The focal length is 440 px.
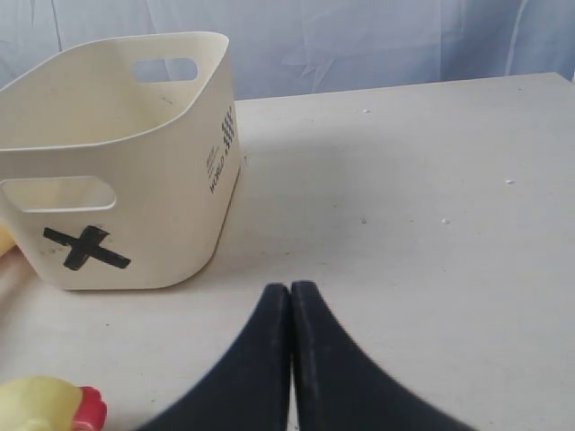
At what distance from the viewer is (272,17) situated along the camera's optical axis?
2.267 ft

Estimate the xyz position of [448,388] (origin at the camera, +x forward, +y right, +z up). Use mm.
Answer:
(279, 101, -119)

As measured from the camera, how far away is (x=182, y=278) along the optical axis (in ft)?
1.197

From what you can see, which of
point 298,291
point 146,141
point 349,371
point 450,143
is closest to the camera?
point 349,371

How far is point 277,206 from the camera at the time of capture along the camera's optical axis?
444 mm

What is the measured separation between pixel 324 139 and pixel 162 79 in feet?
1.018

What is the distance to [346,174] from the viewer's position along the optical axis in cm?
48.6

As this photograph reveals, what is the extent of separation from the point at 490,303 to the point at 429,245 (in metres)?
0.070

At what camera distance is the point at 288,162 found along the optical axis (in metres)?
0.517

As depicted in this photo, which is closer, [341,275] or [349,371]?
[349,371]

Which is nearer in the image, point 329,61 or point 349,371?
point 349,371

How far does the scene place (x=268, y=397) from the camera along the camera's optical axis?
6.8 centimetres

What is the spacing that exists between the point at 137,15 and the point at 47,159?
511 millimetres

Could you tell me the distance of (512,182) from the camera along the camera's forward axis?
1.466 feet

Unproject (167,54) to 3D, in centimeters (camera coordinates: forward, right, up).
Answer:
(47.9, -12.8, 15.4)

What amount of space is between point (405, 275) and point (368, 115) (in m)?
0.304

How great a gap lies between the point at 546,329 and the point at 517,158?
9.11 inches

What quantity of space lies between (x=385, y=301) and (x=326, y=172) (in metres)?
0.192

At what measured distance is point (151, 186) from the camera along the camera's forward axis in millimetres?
294

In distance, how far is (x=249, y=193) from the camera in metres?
0.470

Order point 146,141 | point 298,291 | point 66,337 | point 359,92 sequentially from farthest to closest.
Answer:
point 359,92
point 66,337
point 146,141
point 298,291

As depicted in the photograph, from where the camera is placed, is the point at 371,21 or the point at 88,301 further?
the point at 371,21

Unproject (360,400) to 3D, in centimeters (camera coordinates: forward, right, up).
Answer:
(6.5, 1.1, -3.0)
